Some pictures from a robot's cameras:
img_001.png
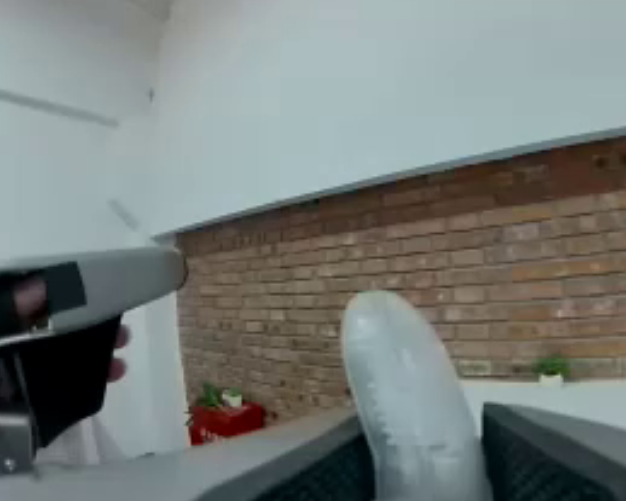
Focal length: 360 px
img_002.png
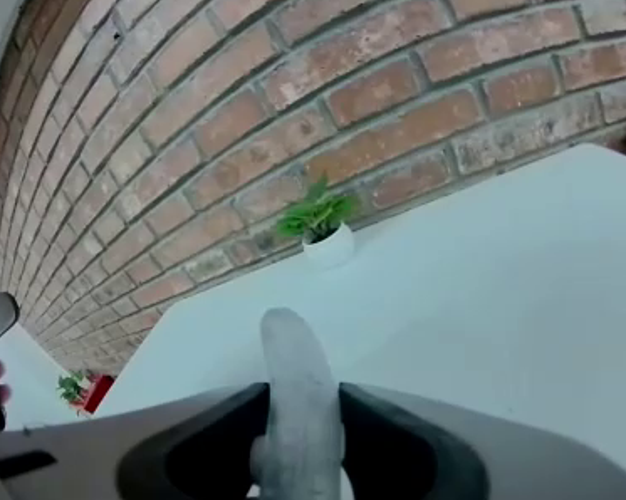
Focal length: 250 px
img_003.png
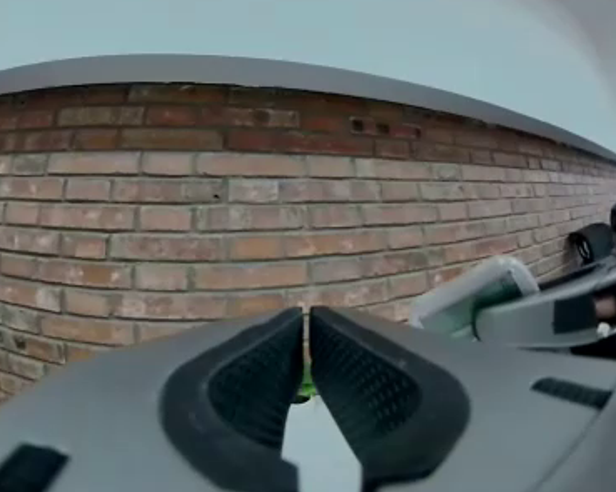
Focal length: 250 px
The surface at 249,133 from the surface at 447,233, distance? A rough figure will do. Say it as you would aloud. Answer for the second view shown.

Two hundred sixty-nine millimetres.

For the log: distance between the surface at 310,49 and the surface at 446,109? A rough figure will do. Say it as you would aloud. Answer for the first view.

Six hundred eighty-one millimetres.

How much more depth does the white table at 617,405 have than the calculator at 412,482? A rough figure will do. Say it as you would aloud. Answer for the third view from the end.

Five hundred thirty-one millimetres.

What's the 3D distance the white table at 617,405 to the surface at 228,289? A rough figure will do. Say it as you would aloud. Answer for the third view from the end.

One thousand seven hundred fourteen millimetres.

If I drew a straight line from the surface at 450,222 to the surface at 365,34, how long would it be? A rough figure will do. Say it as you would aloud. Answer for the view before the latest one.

Two hundred thirty-one millimetres.

